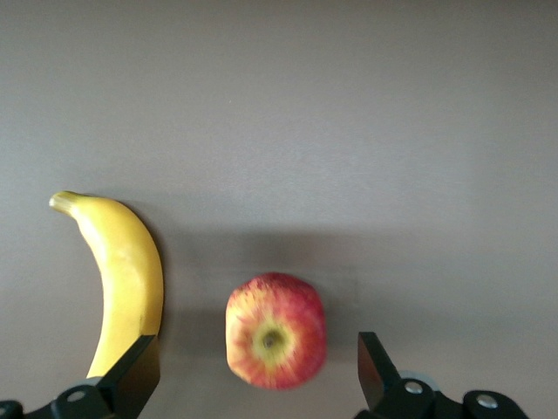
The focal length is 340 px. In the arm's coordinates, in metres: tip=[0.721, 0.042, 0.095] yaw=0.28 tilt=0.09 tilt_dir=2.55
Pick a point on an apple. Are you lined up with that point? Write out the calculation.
Apple: pixel (276, 330)
Going straight down, the gripper lands at: (269, 313)
Gap right in the image ≈ 0.005 m
Gap up in the image ≈ -0.010 m
Image right, in the arm's axes = (cos(yaw), sin(yaw)) = (cos(0.28), sin(0.28)) = (0.961, 0.276)
Image up, in the arm's axes = (-sin(yaw), cos(yaw)) = (-0.276, 0.961)
Move = gap right · image right + gap up · image up = 0.005 · (0.961, 0.276) + (-0.010) · (-0.276, 0.961) = (0.008, -0.008) m
Target = tip + move = (0.721, 0.042) + (0.008, -0.008) = (0.729, 0.034) m
Length of the move = √(0.008² + (-0.008)²) = 0.011 m
Lined up (within 0.02 m)? 0.011 < 0.02, so yes
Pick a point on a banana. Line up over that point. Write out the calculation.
Banana: pixel (122, 279)
Going straight down, the gripper lands at: (269, 313)
Gap right in the image ≈ -0.105 m
Gap up in the image ≈ 0.017 m
Image right, in the arm's axes = (cos(yaw), sin(yaw)) = (cos(0.28), sin(0.28)) = (0.961, 0.276)
Image up, in the arm's axes = (-sin(yaw), cos(yaw)) = (-0.276, 0.961)
Move = gap right · image right + gap up · image up = -0.105 · (0.961, 0.276) + 0.017 · (-0.276, 0.961) = (-0.106, -0.013) m
Target = tip + move = (0.721, 0.042) + (-0.106, -0.013) = (0.615, 0.029) m
Length of the move = √((-0.106)² + (-0.013)²) = 0.107 m
Lined up before the move (within 0.02 m)? 0.107 ≥ 0.02, so no
